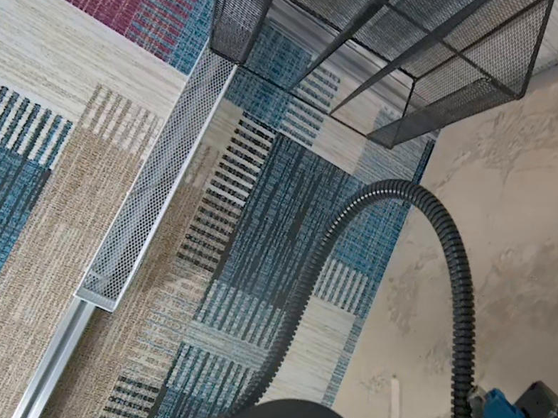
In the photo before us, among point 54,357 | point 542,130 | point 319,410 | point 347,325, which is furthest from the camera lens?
point 347,325

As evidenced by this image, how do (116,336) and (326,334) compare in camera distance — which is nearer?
(116,336)

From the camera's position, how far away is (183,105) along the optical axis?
74.6cm

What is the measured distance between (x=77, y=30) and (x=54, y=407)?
1.668 feet

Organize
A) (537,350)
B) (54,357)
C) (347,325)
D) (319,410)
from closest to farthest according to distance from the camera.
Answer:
(319,410) → (537,350) → (54,357) → (347,325)

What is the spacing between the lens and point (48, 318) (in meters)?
0.76

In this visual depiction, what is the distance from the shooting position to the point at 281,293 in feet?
2.71

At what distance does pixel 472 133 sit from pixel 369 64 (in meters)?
0.21

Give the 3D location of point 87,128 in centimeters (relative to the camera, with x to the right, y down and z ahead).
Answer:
(-26.4, -10.4, 79.1)

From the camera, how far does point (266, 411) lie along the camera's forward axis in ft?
0.56

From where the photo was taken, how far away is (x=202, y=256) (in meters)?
0.81

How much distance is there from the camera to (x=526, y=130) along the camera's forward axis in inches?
22.13

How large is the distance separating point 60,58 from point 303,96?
0.35 m

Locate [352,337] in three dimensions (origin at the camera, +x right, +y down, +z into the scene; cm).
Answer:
(13.4, 21.8, 84.3)

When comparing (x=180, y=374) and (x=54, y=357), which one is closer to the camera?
(x=54, y=357)

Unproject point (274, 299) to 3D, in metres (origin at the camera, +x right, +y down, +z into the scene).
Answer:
(-0.003, 0.146, 0.822)

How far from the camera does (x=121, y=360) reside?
2.547 ft

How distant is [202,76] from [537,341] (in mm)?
565

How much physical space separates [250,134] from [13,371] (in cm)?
46.7

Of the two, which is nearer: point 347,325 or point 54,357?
point 54,357

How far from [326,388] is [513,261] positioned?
1.515 ft

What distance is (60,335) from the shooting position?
2.434ft

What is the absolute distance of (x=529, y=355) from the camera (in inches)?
15.26
